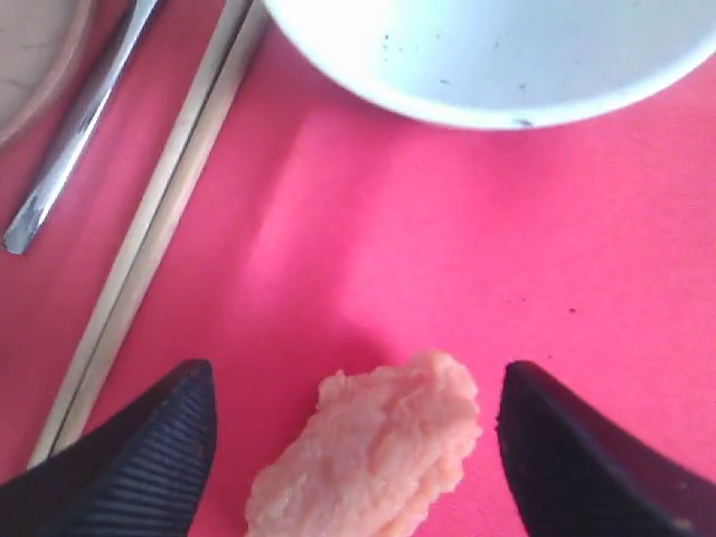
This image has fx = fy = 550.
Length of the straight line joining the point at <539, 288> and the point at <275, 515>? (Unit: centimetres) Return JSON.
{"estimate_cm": 9.5}
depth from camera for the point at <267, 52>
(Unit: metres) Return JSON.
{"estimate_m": 0.188}
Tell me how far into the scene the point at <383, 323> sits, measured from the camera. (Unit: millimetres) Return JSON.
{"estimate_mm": 166}
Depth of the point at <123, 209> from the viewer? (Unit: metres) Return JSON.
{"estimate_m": 0.183}
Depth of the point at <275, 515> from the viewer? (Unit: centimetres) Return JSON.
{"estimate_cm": 13.0}
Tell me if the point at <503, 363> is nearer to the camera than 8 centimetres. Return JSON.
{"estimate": false}
